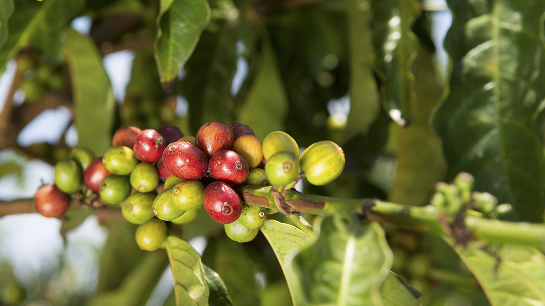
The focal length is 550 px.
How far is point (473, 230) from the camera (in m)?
0.162
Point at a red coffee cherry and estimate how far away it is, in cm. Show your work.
Pixel: (185, 160)
Edges: (163, 151), (205, 171)
Span in pixels = √((205 − 163)² + (171 − 151)²) = 47 px
Actual span ≈ 1.5 cm
Distance = focal length × actual span ÷ span in pixels = 550 × 1.5 ÷ 47 = 17.6 cm
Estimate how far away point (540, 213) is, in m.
0.234
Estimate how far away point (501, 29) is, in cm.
25.3
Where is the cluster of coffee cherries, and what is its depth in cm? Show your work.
Pixel: (187, 177)
Edges: (37, 193), (342, 162)
Span in pixels = √((342 − 37)² + (193 − 162)²) = 307 px
Actual span ≈ 10.5 cm
Distance = focal length × actual span ÷ span in pixels = 550 × 10.5 ÷ 307 = 18.8 cm
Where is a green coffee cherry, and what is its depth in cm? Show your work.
Pixel: (322, 162)
Edges: (306, 177), (339, 146)
Span in pixels = √((339 − 306)² + (177 − 146)²) = 45 px
Actual span ≈ 1.5 cm
Distance = focal length × actual span ÷ span in pixels = 550 × 1.5 ÷ 45 = 18.3 cm
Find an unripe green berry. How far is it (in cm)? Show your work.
Pixel: (138, 207)
Edges: (125, 218), (154, 194)
Span in pixels = √((154 − 125)² + (218 − 194)²) = 38 px
Actual span ≈ 1.4 cm
Distance = focal length × actual span ÷ span in pixels = 550 × 1.4 ÷ 38 = 20.3 cm
